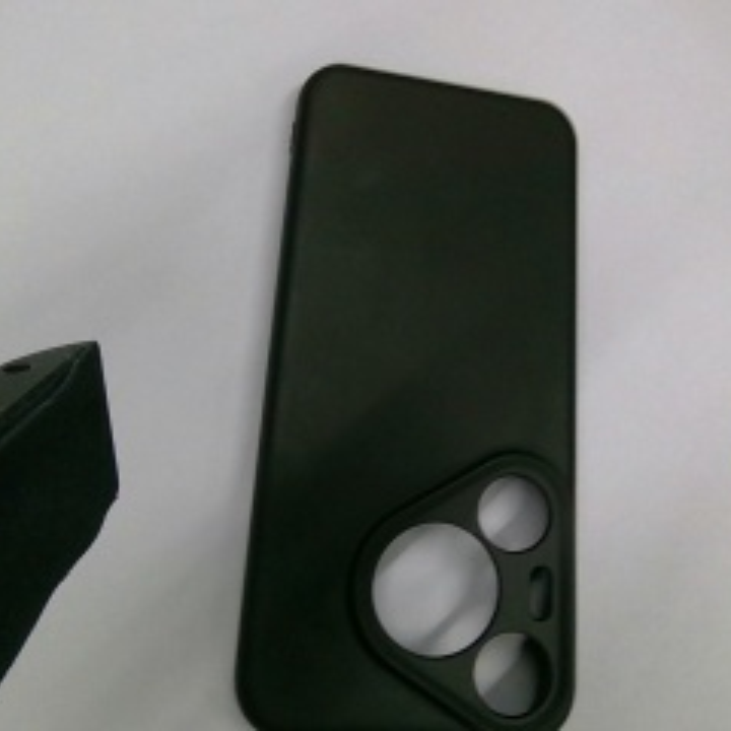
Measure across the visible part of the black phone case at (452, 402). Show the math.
True size ≈ 7.7 cm
Opposite edges: (265, 396), (573, 406)
Apparent size = √((573 − 265)² + (406 − 396)²) = 308 px
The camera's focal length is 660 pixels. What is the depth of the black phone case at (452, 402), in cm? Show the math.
Depth = focal length × true size / apparent size = 660 × 7.7 / 308 = 16.5 cm
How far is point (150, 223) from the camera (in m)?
0.167
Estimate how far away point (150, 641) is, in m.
0.148
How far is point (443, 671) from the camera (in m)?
0.148
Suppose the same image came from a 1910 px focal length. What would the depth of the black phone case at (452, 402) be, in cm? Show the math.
Depth = focal length × true size / apparent size = 1910 × 7.7 / 308 = 47.8 cm
